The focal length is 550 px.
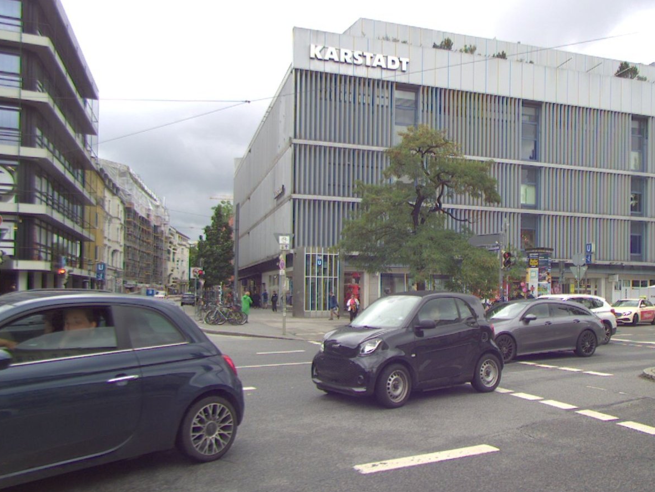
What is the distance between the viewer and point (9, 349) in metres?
4.31

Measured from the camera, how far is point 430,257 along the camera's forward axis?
23299 millimetres

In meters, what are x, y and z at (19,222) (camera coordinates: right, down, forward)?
(-20.32, -1.42, 39.56)

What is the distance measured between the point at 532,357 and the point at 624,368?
2714 mm

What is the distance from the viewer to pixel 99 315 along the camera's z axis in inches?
184

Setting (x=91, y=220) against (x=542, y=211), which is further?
(x=91, y=220)

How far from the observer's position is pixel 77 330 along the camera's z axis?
464cm

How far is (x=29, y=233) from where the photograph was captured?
131ft

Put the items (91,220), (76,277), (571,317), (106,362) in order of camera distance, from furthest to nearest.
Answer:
(91,220), (76,277), (571,317), (106,362)

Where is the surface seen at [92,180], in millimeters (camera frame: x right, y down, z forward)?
(-27636, -7298, 69902)

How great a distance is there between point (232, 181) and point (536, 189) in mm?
47643

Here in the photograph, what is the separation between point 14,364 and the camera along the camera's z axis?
13.8 ft

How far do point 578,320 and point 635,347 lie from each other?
3.18 meters

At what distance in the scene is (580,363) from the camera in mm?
11021

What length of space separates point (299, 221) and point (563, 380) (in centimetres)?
3370

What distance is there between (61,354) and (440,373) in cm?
503

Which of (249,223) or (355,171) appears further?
(249,223)

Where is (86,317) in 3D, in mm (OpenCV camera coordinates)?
(-1918, 559, 4652)

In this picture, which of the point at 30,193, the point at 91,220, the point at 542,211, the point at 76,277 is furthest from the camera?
the point at 91,220

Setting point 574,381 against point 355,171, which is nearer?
point 574,381

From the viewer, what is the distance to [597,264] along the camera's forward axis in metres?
47.1

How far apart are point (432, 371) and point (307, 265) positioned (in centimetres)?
2924

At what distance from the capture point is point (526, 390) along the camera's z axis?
804 centimetres
